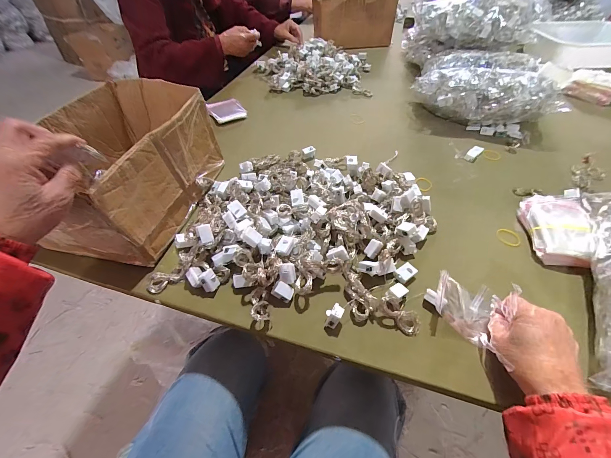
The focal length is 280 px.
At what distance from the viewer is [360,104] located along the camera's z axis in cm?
75.6

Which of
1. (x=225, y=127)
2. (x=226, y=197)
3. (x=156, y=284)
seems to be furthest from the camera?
(x=225, y=127)

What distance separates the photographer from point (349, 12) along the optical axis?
3.319 feet

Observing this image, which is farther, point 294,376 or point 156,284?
point 294,376

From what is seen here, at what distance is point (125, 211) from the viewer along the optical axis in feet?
1.179

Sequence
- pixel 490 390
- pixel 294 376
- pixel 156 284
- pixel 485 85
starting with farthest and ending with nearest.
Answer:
pixel 294 376 > pixel 485 85 > pixel 156 284 > pixel 490 390

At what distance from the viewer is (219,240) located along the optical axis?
0.413 metres

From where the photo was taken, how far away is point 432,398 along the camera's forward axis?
0.784 metres

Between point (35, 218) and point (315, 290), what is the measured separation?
304 millimetres

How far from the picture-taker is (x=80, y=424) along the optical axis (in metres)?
0.791

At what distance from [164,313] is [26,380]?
20.18 inches

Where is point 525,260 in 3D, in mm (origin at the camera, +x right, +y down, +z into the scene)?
(324, 47, 410)

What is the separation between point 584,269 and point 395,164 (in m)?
0.329

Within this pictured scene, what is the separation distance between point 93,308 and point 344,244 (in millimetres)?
1094

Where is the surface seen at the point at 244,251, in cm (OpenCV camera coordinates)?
(-8.3, 3.0, 38.1)

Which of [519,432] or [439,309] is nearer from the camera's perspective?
[519,432]

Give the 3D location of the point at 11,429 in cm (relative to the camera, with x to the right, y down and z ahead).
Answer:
(-83.3, 56.7, 78.6)

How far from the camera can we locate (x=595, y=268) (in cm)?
35.3

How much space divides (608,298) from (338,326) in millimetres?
308

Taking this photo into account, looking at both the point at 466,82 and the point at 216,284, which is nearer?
the point at 216,284

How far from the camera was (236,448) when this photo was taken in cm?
38.7

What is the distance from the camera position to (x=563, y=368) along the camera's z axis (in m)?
0.251

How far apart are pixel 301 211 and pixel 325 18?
93.9cm
